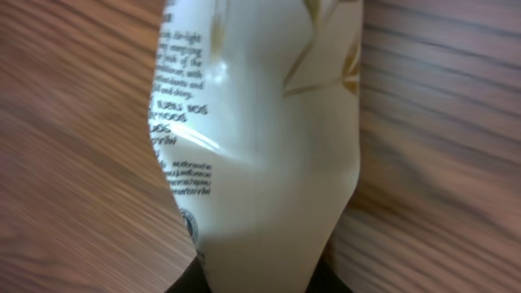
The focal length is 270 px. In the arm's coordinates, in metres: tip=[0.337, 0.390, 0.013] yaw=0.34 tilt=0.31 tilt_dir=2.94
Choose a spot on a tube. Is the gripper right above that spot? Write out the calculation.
Tube: pixel (254, 109)
Where the gripper would land: (270, 213)
Error right in the picture ≈ -0.001 m
Error up in the picture ≈ 0.047 m
Picture right, in the arm's axes = (cos(yaw), sin(yaw)) = (cos(0.34), sin(0.34)) = (0.943, 0.333)
Picture up, in the arm's axes = (-sin(yaw), cos(yaw)) = (-0.333, 0.943)
Move = error right × picture right + error up × picture up = -0.001 × (0.943, 0.333) + 0.047 × (-0.333, 0.943) = (-0.017, 0.044) m
New position = tip + move = (0.337, 0.390) + (-0.017, 0.044) = (0.320, 0.434) m
Distance to move = √((-0.017)² + 0.044²) = 0.047 m
Lined up (within 0.02 m)? 0.047 ≥ 0.02, so no
